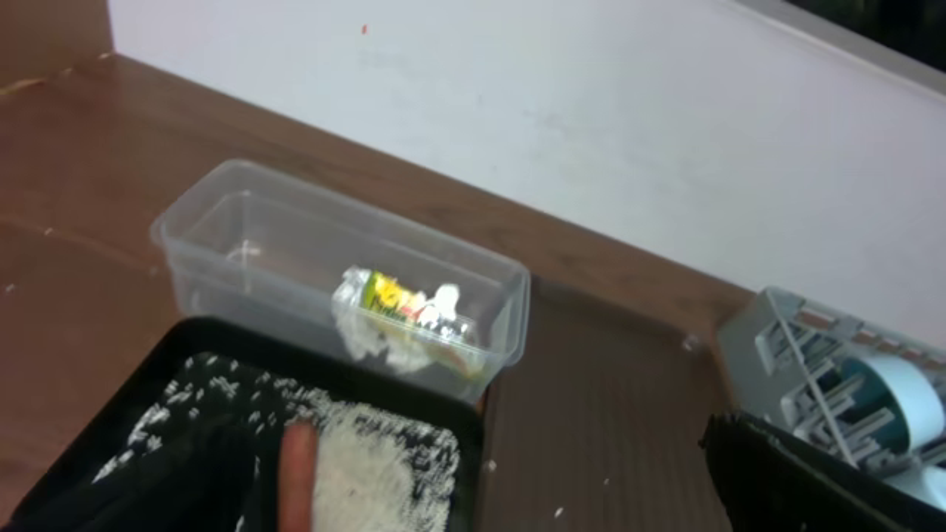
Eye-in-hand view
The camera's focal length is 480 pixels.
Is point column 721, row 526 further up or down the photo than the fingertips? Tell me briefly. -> In the photo, point column 721, row 526 appears further down.
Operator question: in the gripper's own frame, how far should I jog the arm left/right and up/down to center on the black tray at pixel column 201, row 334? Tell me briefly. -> You'd move 231 mm left and 155 mm down.
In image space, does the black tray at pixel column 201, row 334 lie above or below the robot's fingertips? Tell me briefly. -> The black tray at pixel column 201, row 334 appears above the robot's fingertips in the 2D image.
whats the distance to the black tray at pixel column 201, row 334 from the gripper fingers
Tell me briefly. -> 383 mm away.
